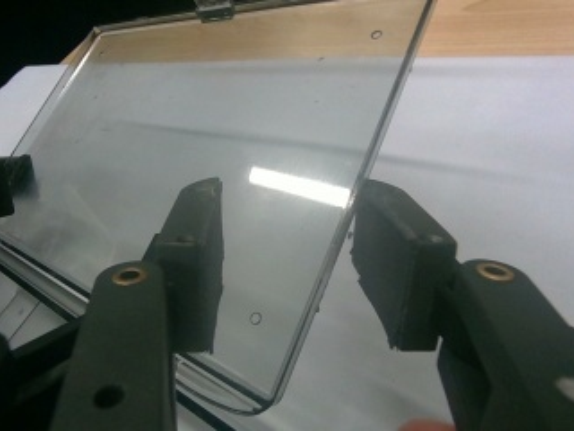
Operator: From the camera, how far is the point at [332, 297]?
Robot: Looking through the camera, the point at [332, 297] is about 5 inches away.
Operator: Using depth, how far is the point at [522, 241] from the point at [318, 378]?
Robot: The estimated distance from the point at [318, 378] to the point at [522, 241] is 3 inches.
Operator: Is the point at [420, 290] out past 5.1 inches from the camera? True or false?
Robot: false
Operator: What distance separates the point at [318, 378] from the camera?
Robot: The range from the camera to the point at [318, 378] is 5 inches.
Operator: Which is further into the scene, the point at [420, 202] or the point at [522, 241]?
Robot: Ranking the point at [420, 202] and the point at [522, 241] by depth, the farther comes out as the point at [420, 202].
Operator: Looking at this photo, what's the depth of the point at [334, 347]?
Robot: The distance between the lens and the point at [334, 347] is 5 inches.
